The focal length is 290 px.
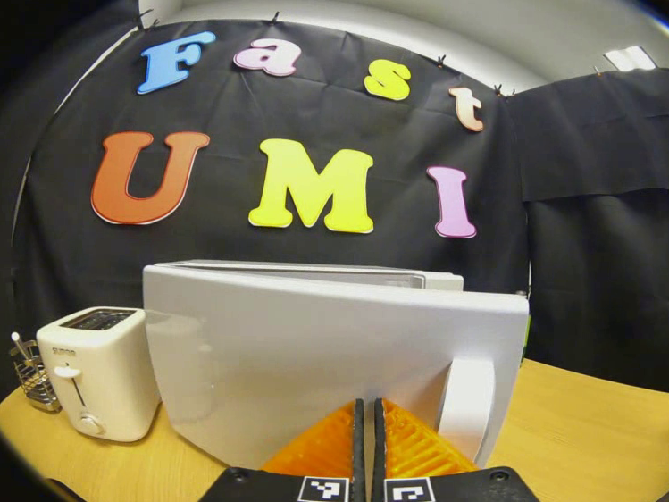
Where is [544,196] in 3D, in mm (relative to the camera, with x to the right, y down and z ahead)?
(811, -276, 890)

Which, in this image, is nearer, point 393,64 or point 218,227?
point 218,227

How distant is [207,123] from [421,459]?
0.88 m

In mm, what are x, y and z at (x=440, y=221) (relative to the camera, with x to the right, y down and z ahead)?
(324, -107, 834)

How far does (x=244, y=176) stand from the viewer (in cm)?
70.8

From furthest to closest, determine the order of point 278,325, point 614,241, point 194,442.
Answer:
point 614,241, point 194,442, point 278,325

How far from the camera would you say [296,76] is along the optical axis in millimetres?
790

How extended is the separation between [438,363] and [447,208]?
813mm

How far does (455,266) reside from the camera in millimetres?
834

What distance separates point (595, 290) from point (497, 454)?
884 millimetres

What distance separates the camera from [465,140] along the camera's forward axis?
92.3 cm

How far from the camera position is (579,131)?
74.4 cm

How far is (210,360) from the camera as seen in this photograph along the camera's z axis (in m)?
0.19

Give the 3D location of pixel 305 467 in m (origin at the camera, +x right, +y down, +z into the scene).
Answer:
(-0.015, 0.087, 0.075)

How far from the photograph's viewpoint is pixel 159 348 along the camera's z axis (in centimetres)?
22.3

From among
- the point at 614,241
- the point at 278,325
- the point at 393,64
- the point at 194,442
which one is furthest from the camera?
the point at 393,64

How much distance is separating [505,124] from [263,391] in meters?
1.40

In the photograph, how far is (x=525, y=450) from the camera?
0.22 meters

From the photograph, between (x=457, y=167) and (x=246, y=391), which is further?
(x=457, y=167)

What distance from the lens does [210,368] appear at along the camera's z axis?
7.43 inches

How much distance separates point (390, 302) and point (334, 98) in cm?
92.8

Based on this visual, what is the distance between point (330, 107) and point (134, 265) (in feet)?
2.51

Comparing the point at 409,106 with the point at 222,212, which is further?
the point at 409,106
